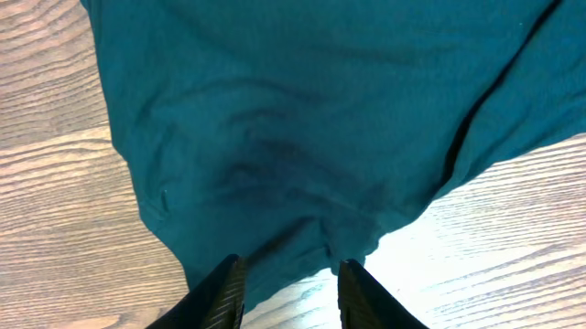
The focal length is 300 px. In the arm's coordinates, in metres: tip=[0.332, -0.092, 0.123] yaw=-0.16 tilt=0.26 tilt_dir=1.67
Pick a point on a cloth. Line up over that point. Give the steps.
Cloth: pixel (309, 112)
Where the gripper would land: (304, 175)
Offset right in the picture ≈ 0.003 m
Offset up in the picture ≈ 0.045 m
Picture right, in the arm's axes = (cos(yaw), sin(yaw)) = (cos(-0.16), sin(-0.16)) = (0.987, -0.159)
Picture up, in the arm's axes = (-sin(yaw), cos(yaw)) = (0.159, 0.987)
Move = offset right * picture right + offset up * picture up = 0.003 * (0.987, -0.159) + 0.045 * (0.159, 0.987) = (0.010, 0.044) m
New position = tip + move = (0.332, -0.092) + (0.010, 0.044) = (0.342, -0.048) m
Length of the move = sqrt(0.010^2 + 0.044^2) = 0.045 m
Lined up already (within 0.02 m)? 0.045 >= 0.02, so no
